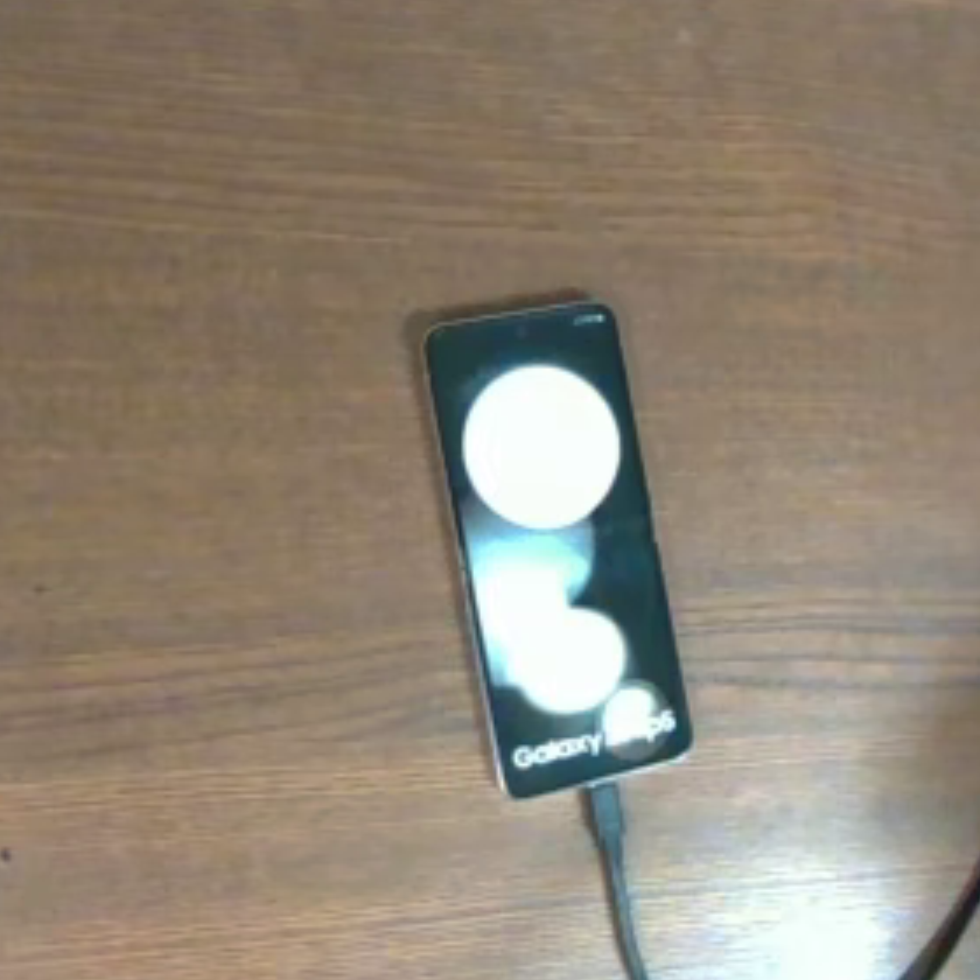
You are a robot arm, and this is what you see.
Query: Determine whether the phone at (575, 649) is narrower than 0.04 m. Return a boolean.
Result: False
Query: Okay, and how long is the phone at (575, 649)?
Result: About 0.164 m.
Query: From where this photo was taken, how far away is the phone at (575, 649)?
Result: About 0.395 m.
